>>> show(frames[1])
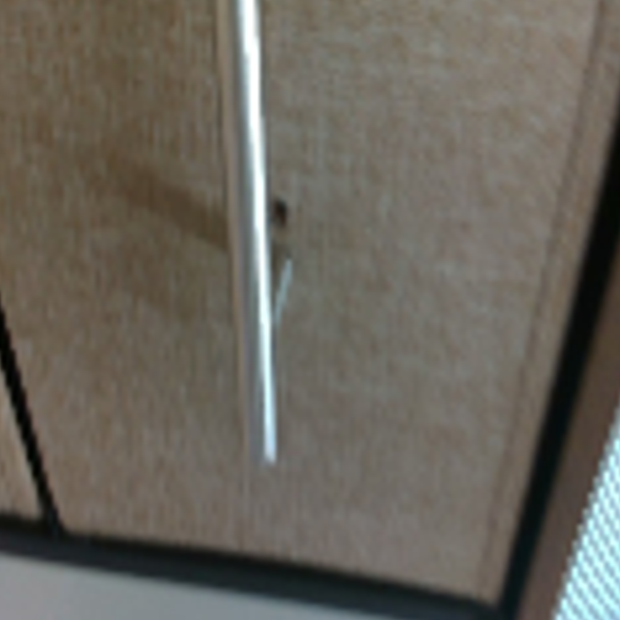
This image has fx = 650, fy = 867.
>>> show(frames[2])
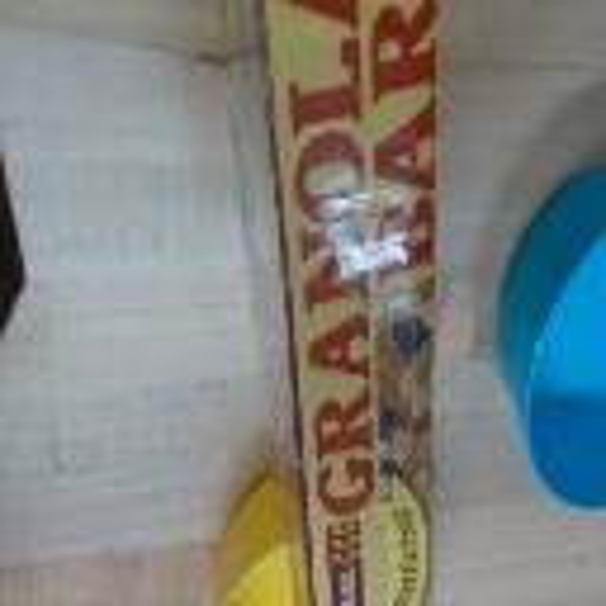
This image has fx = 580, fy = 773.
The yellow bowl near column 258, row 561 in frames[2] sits 24.7 cm from the camera.
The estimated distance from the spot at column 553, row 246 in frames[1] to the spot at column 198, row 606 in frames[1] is 54.7 cm.
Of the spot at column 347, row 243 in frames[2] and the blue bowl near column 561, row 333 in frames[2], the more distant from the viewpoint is the blue bowl near column 561, row 333 in frames[2].
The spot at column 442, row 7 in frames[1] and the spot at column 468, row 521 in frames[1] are 17.2 cm apart.
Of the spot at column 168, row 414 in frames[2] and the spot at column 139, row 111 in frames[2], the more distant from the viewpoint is the spot at column 168, row 414 in frames[2].
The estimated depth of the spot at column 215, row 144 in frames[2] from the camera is 22.4 cm.
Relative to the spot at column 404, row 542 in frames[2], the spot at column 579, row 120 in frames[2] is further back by 11.1 cm.
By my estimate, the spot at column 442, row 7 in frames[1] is 18.8 cm from the camera.
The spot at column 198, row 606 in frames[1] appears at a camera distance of 67.3 cm.
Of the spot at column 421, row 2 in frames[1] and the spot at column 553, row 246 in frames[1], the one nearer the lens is the spot at column 421, row 2 in frames[1].
